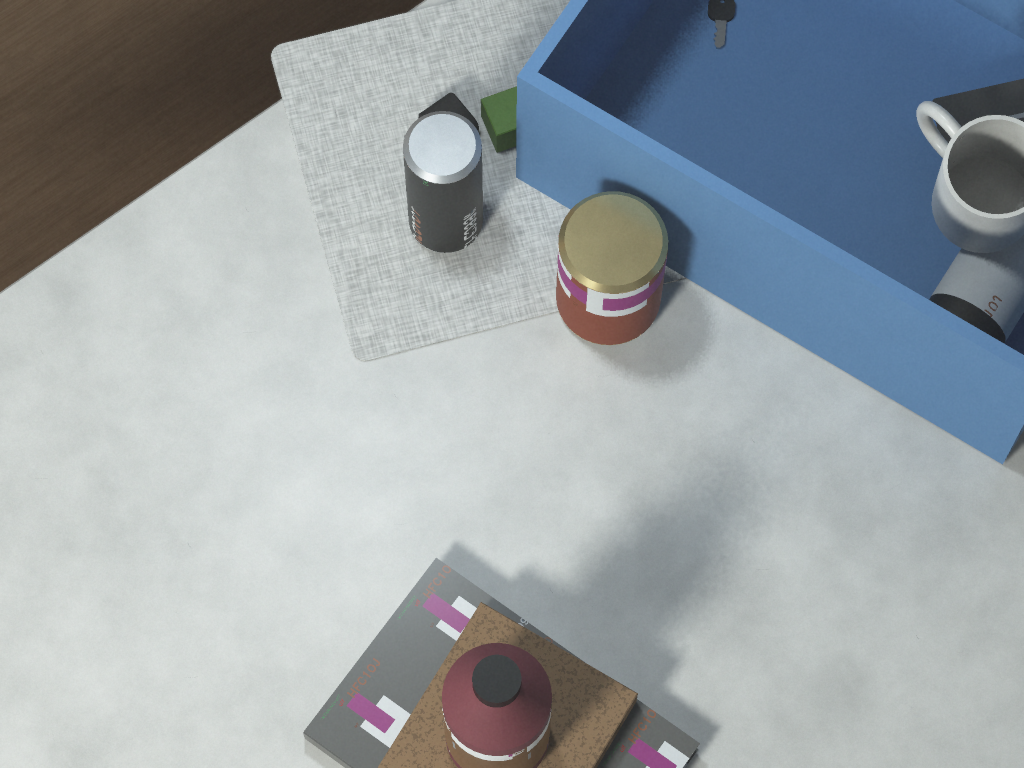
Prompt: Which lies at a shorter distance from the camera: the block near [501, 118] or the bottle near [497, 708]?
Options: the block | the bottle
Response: the bottle

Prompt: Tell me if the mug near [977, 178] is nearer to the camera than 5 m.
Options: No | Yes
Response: Yes

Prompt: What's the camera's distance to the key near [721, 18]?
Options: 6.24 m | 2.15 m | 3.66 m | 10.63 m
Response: 2.15 m

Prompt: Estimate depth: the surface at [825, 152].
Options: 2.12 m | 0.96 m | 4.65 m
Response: 2.12 m

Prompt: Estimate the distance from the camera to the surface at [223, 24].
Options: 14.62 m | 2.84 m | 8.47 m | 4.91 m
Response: 2.84 m

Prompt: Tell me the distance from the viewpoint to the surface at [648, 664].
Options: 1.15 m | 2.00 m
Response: 2.00 m

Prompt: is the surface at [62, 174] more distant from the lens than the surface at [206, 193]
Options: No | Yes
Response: Yes

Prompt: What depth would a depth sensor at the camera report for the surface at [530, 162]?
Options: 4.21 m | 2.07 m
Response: 2.07 m

